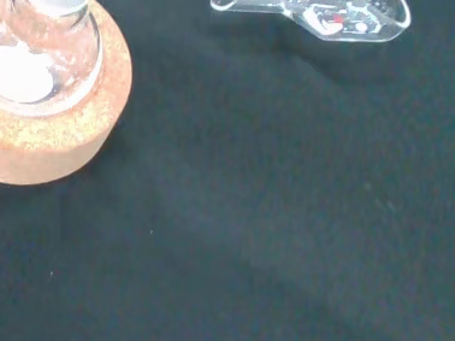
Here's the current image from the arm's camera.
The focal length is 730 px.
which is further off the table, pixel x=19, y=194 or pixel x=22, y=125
Pixel x=22, y=125
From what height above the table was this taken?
~25.3 cm
